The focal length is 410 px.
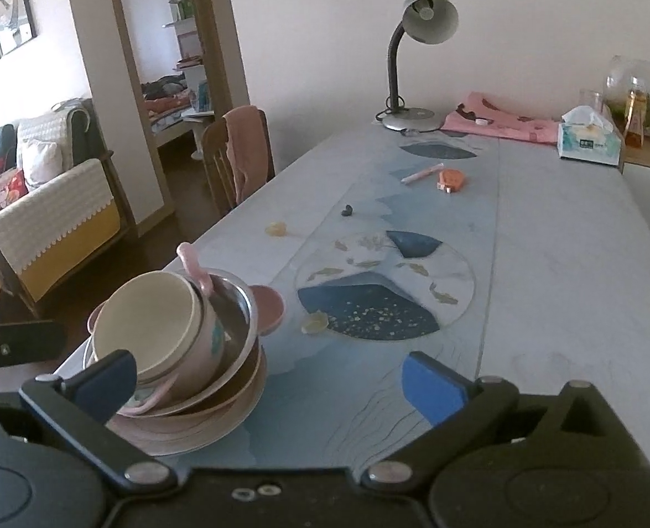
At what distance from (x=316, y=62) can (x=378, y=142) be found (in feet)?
1.755

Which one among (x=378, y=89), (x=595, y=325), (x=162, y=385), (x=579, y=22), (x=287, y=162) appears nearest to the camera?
(x=162, y=385)

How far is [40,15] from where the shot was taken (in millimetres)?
1661

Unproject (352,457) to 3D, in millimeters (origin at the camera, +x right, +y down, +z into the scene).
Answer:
(29, 177, 349)

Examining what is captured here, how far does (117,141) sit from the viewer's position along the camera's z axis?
2092 millimetres

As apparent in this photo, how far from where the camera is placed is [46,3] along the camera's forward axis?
1.599 m

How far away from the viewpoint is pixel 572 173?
0.800 meters

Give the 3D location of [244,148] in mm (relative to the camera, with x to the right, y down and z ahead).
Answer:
(-286, -421, 1437)

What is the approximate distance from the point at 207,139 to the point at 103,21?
56.58 inches

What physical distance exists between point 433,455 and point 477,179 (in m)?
0.829

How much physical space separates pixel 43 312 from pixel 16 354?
82.02 inches

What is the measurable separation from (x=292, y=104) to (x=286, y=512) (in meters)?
1.589

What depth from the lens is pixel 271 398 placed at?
414mm

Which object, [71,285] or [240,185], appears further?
[71,285]

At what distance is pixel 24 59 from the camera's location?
6.224 ft

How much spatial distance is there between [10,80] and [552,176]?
315.4 centimetres

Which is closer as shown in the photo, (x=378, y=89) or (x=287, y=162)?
(x=378, y=89)

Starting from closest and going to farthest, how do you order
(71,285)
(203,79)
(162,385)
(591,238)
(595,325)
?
(162,385) → (595,325) → (591,238) → (71,285) → (203,79)

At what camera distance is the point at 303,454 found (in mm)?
356

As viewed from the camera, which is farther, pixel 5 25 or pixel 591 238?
pixel 5 25

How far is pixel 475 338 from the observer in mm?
455

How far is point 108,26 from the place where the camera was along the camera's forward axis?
6.068 ft

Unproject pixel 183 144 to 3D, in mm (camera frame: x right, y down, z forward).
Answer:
(-1387, -1200, 3823)
